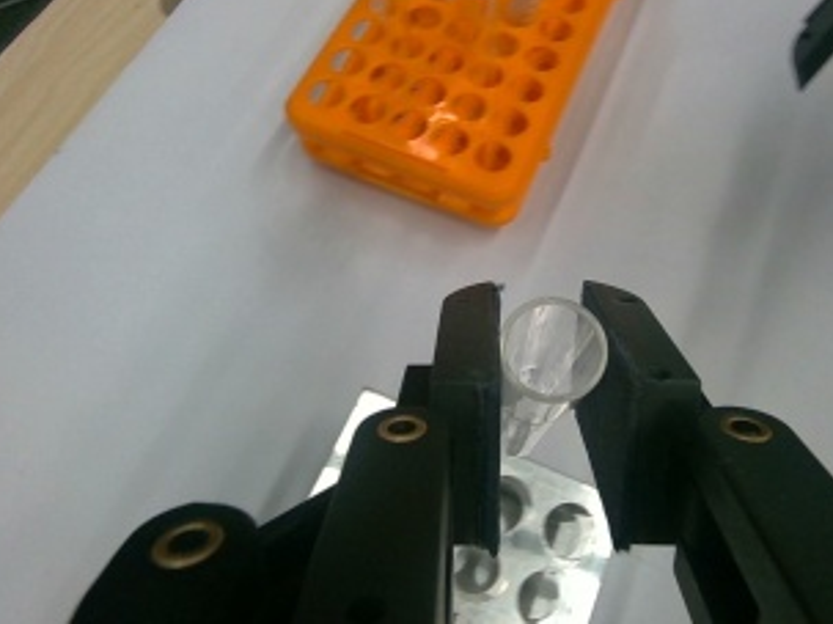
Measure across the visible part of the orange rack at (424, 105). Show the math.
True span ≈ 12.5 cm
Edges: (351, 9), (564, 104)
Span in the image = sqrt((564 - 351)^2 + (104 - 9)^2) = 233 px
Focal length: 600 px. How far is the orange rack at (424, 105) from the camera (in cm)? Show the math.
Depth = focal length * true span / span in the image = 600 * 12.5 / 233 = 32.2 cm
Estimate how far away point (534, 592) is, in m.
0.19
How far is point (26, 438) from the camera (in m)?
0.27
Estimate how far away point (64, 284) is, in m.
0.30
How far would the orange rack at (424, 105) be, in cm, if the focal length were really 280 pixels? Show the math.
Depth = focal length * true span / span in the image = 280 * 12.5 / 233 = 15.0 cm
